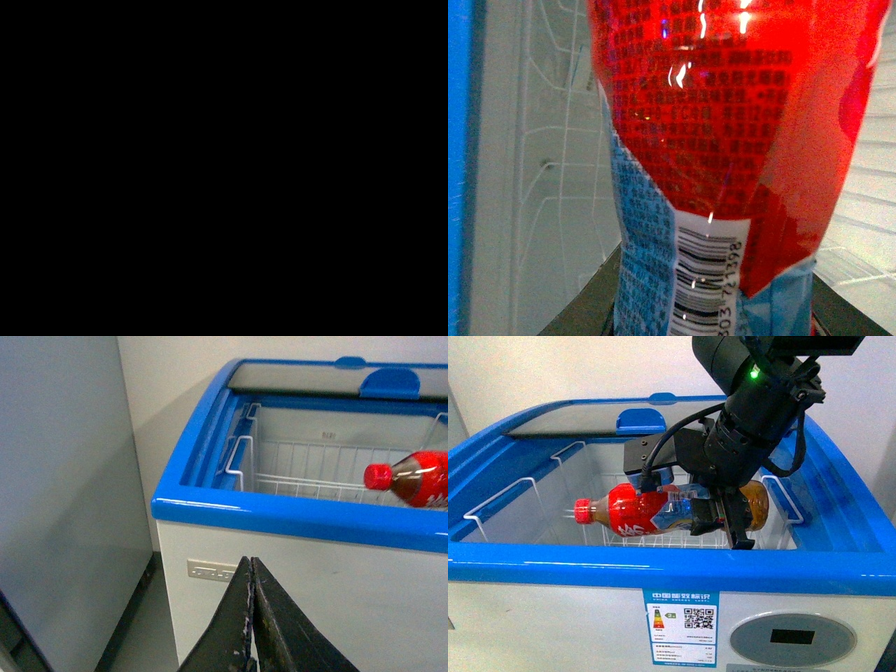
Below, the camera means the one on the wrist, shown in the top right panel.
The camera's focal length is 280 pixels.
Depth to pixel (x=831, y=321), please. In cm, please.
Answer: 6.4 centimetres.
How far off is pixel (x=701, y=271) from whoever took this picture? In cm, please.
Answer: 6.2 centimetres.
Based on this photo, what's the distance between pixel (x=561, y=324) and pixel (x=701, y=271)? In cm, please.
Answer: 3.3 centimetres.
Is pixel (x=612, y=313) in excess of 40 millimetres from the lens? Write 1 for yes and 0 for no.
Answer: 1
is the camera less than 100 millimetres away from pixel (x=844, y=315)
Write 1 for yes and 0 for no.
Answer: 1
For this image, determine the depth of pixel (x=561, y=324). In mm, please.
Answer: 60 millimetres.
